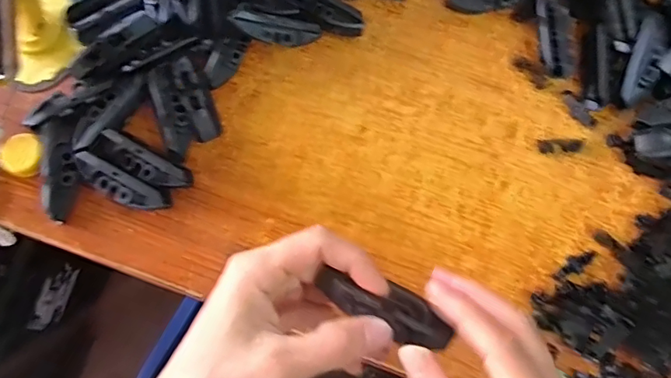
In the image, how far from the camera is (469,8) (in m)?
0.41

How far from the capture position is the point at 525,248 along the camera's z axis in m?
0.37

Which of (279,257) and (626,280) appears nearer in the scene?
(279,257)

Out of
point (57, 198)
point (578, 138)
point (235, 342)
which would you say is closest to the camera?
point (235, 342)

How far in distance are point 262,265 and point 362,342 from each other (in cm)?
5.7

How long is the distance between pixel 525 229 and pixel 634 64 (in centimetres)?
14.8

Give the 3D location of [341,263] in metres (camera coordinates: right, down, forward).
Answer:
(0.003, 0.034, 0.245)

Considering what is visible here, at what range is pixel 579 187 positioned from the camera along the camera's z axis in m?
0.39

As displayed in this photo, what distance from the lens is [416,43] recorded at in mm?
412

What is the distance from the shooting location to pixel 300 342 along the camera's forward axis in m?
0.23

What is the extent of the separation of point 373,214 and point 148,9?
0.22 metres

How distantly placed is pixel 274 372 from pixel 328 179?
17.8 cm

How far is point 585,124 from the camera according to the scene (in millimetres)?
396

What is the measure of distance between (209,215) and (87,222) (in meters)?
0.09

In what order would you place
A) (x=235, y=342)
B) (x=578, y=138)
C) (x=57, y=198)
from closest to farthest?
(x=235, y=342) → (x=57, y=198) → (x=578, y=138)

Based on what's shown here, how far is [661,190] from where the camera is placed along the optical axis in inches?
15.14

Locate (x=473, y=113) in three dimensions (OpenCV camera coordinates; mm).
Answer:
(107, -59, 400)

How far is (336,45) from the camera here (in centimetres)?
40.8

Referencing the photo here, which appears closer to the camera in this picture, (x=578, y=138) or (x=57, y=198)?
(x=57, y=198)

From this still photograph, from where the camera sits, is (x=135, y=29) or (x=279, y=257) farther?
(x=135, y=29)

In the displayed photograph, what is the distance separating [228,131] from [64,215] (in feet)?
0.42

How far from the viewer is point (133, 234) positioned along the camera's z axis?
0.36 m

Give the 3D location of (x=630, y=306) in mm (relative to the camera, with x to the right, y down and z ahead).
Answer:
(194, 77, 351)
